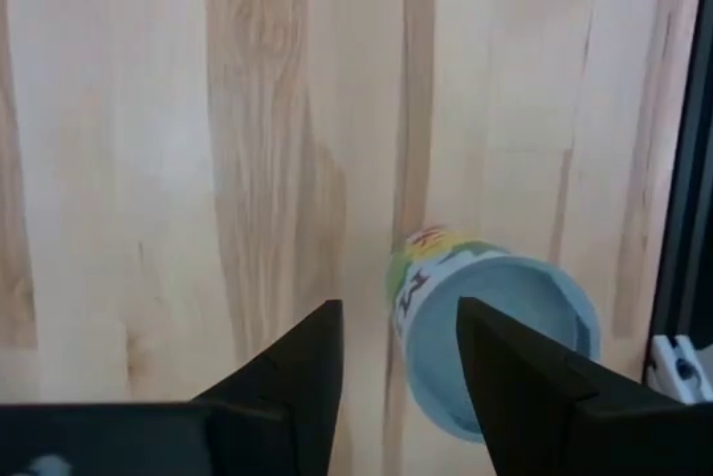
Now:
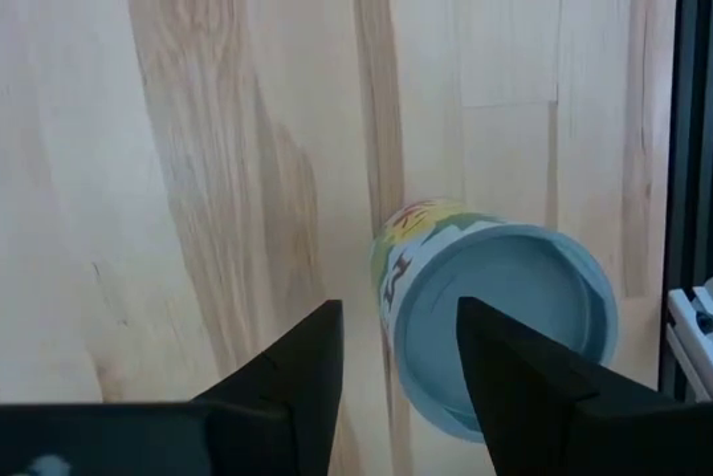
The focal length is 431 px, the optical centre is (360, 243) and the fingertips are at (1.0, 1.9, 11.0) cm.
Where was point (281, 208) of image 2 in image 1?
[313, 217]
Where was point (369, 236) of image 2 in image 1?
[388, 250]
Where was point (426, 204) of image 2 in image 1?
[443, 229]
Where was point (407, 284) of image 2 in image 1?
[423, 296]
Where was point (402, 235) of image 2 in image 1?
[420, 253]
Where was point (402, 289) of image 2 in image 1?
[418, 300]
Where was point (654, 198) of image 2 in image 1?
[649, 249]
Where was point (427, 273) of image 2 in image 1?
[441, 290]
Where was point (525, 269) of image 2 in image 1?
[526, 299]
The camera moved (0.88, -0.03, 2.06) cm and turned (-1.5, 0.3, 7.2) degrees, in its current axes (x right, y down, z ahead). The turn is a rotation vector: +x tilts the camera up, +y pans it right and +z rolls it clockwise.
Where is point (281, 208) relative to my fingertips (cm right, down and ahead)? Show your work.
In image 1: (313, 217)
Lens distortion: small
With the camera's turn undone = (313, 217) rotated by (1.5, -0.3, -7.2) degrees = (307, 212)
Parallax in x = 307 - 281 = 26 px
Pixels from centre = 307 - 360 = -53 px
Depth = (focal length * move right - pixels from centre * move ahead) / parallax = (431 * 0.88 - (-53) * 2.06) / 26 = (379.28 - (-109.18)) / 26 = 488.46 / 26 = 18.8 cm
Right of the camera = (x - centre x) * depth / focal length = (281 - 360) * 18.8 / 431 = -3.4 cm
Down from the camera = (y - centre y) * depth / focal length = (208 - 243) * 18.8 / 431 = -1.5 cm
Offset = (right, down, depth) - fingertips = (-3.4, -1.5, 18.8) - (1.0, 1.9, 11.0) = (-4.4, -3.4, 7.8) cm
Would closing now pinch that exact spot? no
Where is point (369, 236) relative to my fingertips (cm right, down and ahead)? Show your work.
In image 1: (388, 250)
Lens distortion: small
With the camera's turn undone = (388, 250) rotated by (1.5, -0.3, -7.2) degrees = (386, 235)
Parallax in x = 386 - 369 = 17 px
Pixels from centre = 386 - 360 = 26 px
Depth = (focal length * move right - pixels from centre * move ahead) / parallax = (431 * 0.88 - 26 * 2.06) / 17 = (379.28 - 53.56) / 17 = 325.72 / 17 = 19.2 cm
Right of the camera = (x - centre x) * depth / focal length = (369 - 360) * 19.2 / 431 = 0.4 cm
Down from the camera = (y - centre y) * depth / focal length = (236 - 243) * 19.2 / 431 = -0.3 cm
Offset = (right, down, depth) - fingertips = (0.4, -0.3, 19.2) - (1.0, 1.9, 11.0) = (-0.6, -2.2, 8.2) cm
Would closing now pinch that exact spot? no
